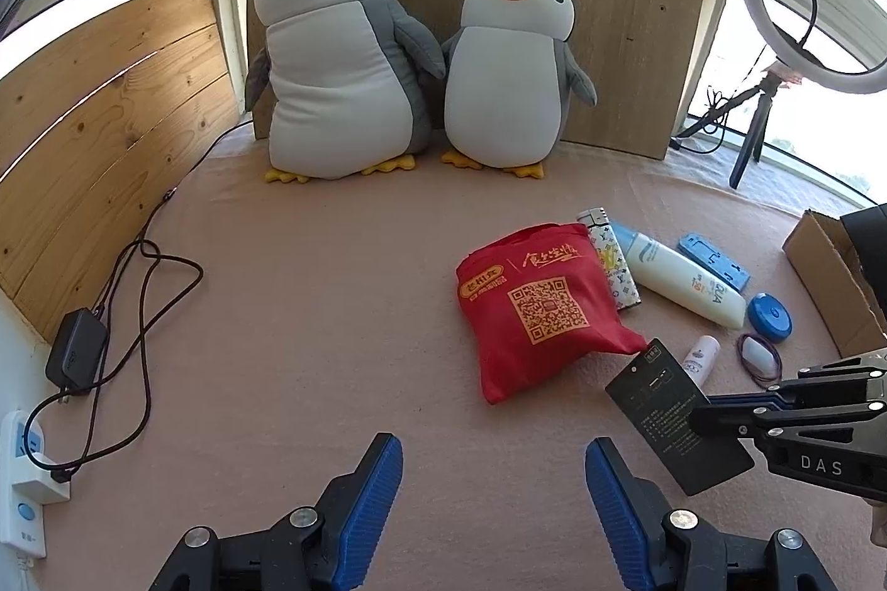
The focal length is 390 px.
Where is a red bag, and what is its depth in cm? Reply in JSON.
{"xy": [535, 298], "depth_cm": 21.9}
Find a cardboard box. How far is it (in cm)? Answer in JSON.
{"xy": [818, 246], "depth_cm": 30.3}
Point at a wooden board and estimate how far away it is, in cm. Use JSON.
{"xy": [619, 28], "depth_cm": 32.1}
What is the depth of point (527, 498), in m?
0.20
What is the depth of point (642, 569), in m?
0.07
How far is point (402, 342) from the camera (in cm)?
24.7
